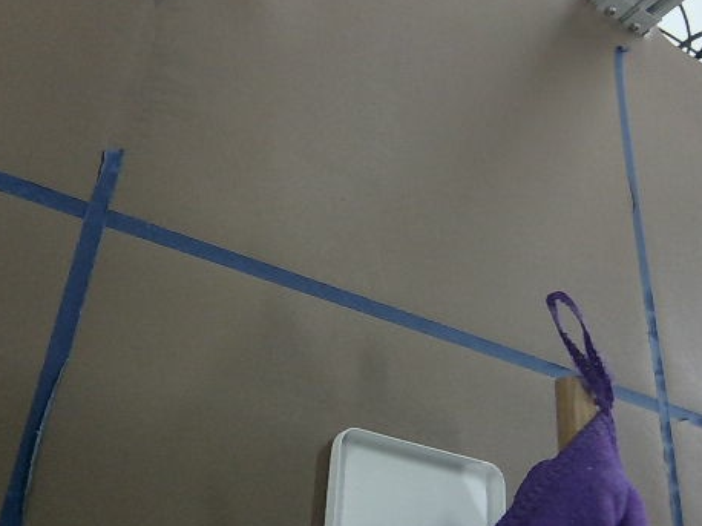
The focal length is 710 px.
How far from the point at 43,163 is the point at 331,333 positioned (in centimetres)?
17.1

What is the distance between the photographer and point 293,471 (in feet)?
1.128

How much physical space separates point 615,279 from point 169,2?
36.4 centimetres

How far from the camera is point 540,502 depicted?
0.969ft

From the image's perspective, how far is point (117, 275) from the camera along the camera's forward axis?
1.107ft

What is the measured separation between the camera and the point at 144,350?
0.330 m

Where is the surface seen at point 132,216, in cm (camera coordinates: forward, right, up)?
(35.5, -11.0, 2.3)

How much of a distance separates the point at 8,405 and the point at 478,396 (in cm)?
26.0

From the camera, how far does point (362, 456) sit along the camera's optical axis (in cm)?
36.5

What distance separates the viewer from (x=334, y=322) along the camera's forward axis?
1.289 feet

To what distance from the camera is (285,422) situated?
1.157 ft

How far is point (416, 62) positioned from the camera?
0.521 metres

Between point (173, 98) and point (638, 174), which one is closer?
point (173, 98)

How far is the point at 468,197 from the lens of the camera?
1.616ft

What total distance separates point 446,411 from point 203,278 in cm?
15.9

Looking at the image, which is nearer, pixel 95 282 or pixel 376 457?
pixel 95 282

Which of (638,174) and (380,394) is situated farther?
(638,174)

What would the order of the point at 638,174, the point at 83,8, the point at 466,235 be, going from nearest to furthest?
the point at 83,8
the point at 466,235
the point at 638,174

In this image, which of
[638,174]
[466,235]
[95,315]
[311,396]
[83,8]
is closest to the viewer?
[95,315]

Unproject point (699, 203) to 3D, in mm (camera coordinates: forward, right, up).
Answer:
(646, 303, 51)

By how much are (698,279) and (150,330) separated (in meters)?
0.459

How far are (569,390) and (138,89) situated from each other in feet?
0.883

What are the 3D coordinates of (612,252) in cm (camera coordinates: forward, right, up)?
(55.2, 19.6, 0.8)
